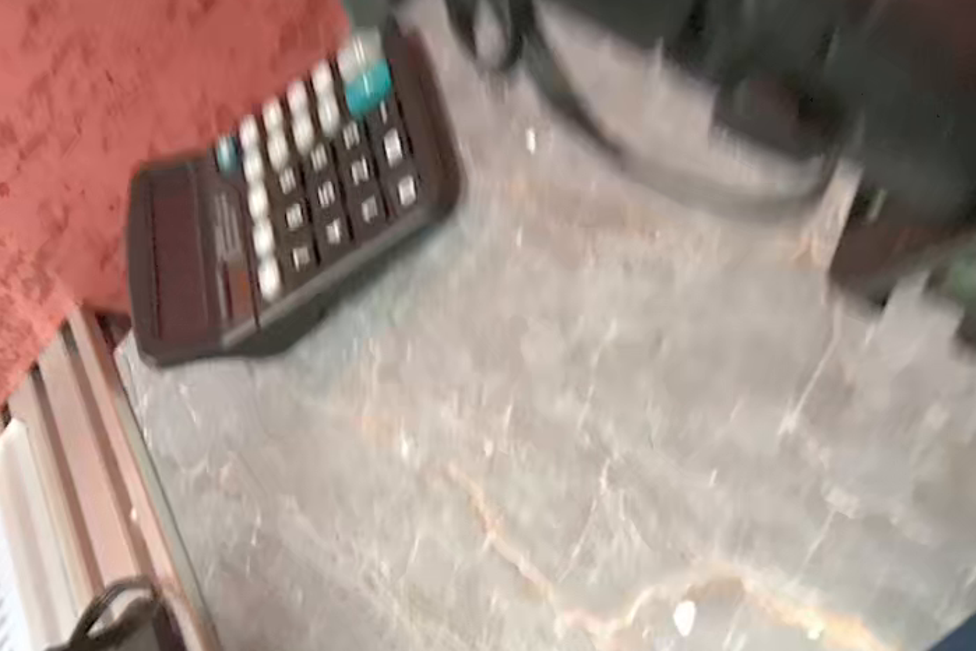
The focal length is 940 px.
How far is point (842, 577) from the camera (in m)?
0.245
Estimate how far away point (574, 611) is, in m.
0.287
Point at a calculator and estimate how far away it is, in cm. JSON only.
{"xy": [257, 229], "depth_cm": 40.3}
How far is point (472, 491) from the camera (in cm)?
32.4
